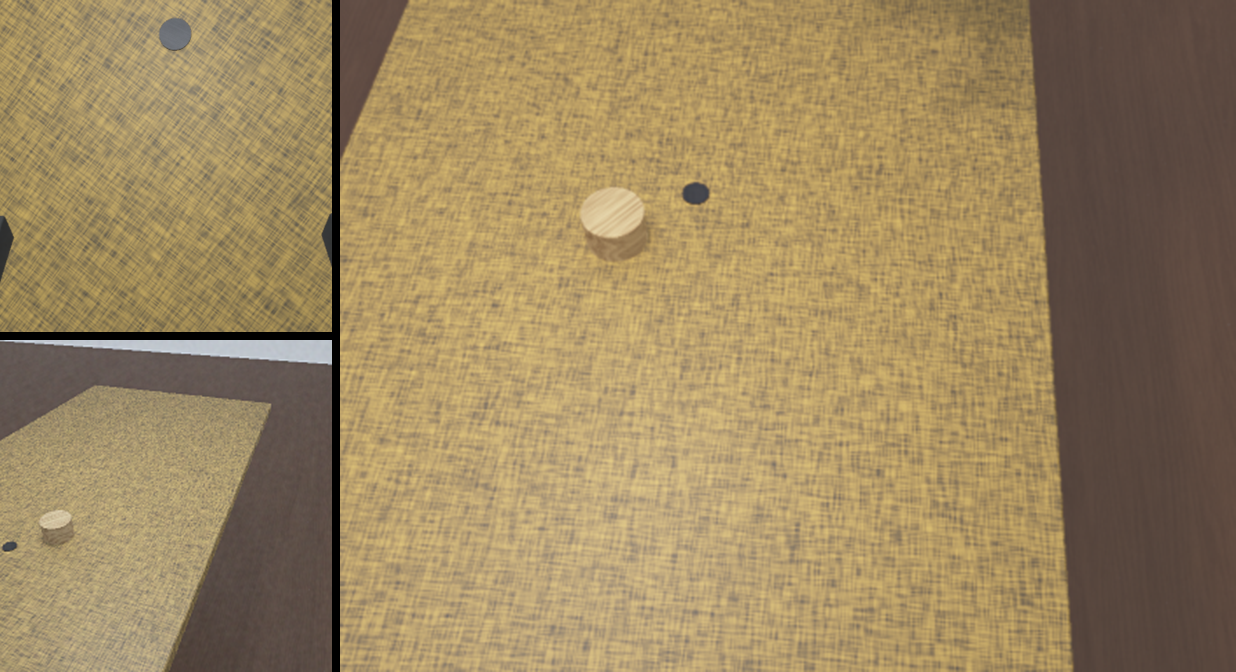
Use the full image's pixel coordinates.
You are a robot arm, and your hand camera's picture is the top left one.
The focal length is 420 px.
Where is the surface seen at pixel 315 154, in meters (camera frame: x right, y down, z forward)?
(0.114, -0.009, 0.325)

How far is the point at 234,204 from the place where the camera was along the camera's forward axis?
0.33m

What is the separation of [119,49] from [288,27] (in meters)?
0.14

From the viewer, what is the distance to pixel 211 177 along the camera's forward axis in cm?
33.2

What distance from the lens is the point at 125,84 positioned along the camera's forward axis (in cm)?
34.1

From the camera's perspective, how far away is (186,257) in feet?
1.09

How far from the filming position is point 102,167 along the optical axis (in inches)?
13.38

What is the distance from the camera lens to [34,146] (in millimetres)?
346

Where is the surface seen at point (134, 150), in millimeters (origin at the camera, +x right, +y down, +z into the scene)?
(-25, -12, 338)

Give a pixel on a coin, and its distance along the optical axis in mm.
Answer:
(174,34), 336 mm

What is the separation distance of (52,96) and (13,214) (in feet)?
0.33

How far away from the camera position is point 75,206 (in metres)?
0.34

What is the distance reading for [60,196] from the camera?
0.34 metres

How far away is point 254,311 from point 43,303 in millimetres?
168
